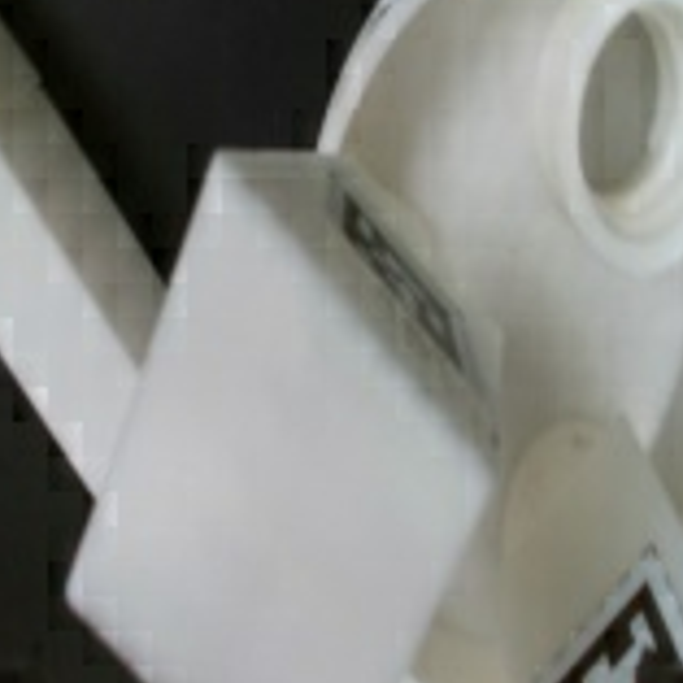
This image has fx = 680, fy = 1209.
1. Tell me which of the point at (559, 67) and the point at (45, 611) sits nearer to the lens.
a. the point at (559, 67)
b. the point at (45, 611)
a
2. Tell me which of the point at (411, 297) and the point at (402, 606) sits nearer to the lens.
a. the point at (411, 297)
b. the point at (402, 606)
b
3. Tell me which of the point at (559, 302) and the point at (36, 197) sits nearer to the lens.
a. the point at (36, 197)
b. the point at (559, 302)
a
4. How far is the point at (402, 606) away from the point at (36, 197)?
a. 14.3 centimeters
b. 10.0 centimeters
b
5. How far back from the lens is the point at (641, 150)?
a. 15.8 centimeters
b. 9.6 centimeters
a
